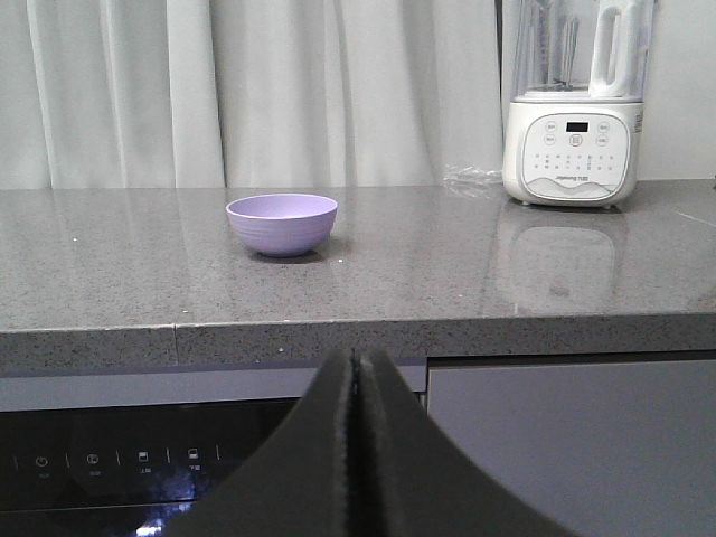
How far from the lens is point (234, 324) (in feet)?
1.601

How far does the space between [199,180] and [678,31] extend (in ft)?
3.126

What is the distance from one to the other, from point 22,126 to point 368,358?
1150 mm

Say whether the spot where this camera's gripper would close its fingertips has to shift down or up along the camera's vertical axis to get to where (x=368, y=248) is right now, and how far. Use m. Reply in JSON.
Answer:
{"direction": "up", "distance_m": 0.033}

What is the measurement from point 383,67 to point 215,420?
0.750m

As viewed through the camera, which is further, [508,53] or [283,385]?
[508,53]

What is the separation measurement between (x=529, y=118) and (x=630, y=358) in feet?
1.462

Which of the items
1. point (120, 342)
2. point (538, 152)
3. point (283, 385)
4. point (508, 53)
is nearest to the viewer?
point (120, 342)

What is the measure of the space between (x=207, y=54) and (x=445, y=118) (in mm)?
467

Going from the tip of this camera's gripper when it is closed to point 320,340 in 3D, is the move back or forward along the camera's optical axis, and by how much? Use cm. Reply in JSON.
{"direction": "forward", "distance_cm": 37.8}

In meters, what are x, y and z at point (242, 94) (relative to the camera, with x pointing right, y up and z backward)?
(-0.220, 0.301, -1.069)

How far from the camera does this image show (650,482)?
1.913 feet

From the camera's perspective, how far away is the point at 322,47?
1.054 m

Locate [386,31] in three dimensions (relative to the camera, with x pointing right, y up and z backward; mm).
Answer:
(54, 406, -1032)

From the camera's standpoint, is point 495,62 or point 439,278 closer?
point 439,278

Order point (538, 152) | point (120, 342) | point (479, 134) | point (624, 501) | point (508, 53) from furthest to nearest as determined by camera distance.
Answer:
point (479, 134)
point (508, 53)
point (538, 152)
point (624, 501)
point (120, 342)

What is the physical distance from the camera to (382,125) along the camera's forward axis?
1.089 metres

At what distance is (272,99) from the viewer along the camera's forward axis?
1.067m

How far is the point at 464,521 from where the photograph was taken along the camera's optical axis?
0.200 ft

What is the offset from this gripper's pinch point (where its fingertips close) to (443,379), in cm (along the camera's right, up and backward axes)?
(8.2, -9.3, -41.2)

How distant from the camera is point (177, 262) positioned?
2.130 ft

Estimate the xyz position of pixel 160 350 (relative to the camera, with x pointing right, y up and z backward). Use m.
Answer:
(-0.172, -0.087, -0.490)

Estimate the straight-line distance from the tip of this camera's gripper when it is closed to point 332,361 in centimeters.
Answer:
1.3

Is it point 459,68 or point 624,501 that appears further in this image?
point 459,68

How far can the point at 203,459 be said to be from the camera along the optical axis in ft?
1.796

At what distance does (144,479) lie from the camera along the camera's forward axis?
54.9 cm

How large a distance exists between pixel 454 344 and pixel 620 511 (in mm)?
282
